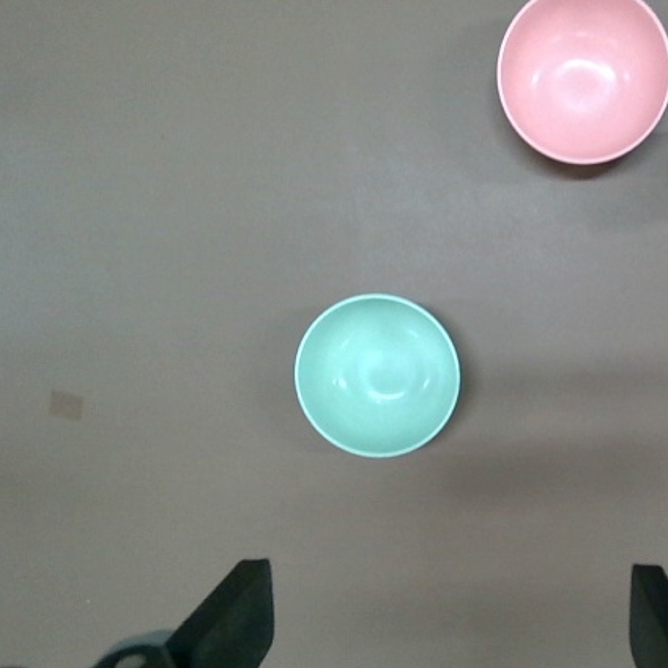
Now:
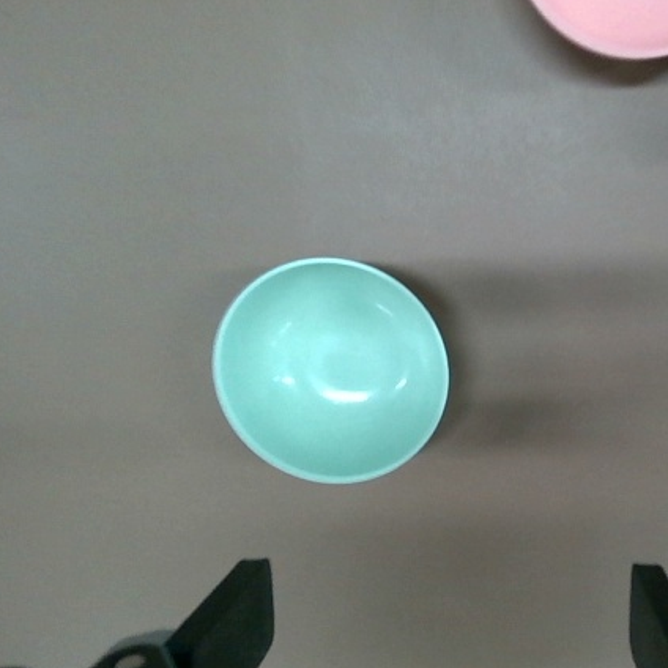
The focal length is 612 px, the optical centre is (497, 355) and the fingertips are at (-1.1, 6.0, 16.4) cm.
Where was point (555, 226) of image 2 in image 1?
[535, 275]
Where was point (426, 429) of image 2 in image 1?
[442, 417]
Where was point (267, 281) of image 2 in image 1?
[334, 311]
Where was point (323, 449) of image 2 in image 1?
[367, 433]
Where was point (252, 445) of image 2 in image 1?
[318, 429]
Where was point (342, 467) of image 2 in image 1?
[381, 445]
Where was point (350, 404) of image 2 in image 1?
[387, 400]
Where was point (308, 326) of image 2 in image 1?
[358, 345]
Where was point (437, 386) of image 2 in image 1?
[451, 387]
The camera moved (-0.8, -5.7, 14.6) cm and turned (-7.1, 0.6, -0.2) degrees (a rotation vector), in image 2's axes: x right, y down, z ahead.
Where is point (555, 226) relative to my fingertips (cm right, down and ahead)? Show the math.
In image 1: (535, 275)
Lens distortion: small
With the camera's turn undone = (535, 275) rotated by (7.1, -0.6, 0.2) degrees = (530, 196)
Parallax in y = 196 - 226 = -30 px
Pixels from centre = 196 - 355 = -159 px
Depth = (focal length * move down - pixels from centre * move ahead) / parallax = (612 * (-5.7) - (-159) * 14.6) / (-30) = (-3488.4 - (-2321.4)) / (-30) = -1167 / (-30) = 38.9 cm
Right of the camera = (x - centre x) * depth / focal length = (555 - 497) * 38.9 / 612 = 3.7 cm
Down from the camera = (y - centre y) * depth / focal length = (226 - 355) * 38.9 / 612 = -8.2 cm
From the fingertips = (right, down, depth) - fingertips = (3.7, -8.2, 38.9) - (-1.1, 6.0, 16.4) = (4.8, -14.2, 22.5) cm
Would closing now pinch that exact spot? no
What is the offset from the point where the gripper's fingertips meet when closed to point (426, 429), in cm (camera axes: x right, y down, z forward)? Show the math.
In image 1: (442, 417)
Lens distortion: small
With the camera's turn undone = (442, 417) rotated by (7.1, -0.6, 0.2) degrees = (436, 341)
Parallax in y = 341 - 429 = -88 px
Pixels from centre = 341 - 355 = -14 px
Depth = (focal length * move down - pixels from centre * move ahead) / parallax = (612 * (-5.7) - (-14) * 14.6) / (-88) = (-3488.4 - (-204.4)) / (-88) = -3284 / (-88) = 37.3 cm
Right of the camera = (x - centre x) * depth / focal length = (426 - 497) * 37.3 / 612 = -4.3 cm
Down from the camera = (y - centre y) * depth / focal length = (429 - 355) * 37.3 / 612 = 4.5 cm
From the fingertips = (right, down, depth) - fingertips = (-4.3, 4.5, 37.3) - (-1.1, 6.0, 16.4) = (-3.2, -1.5, 20.9) cm
Would closing now pinch that exact spot? no
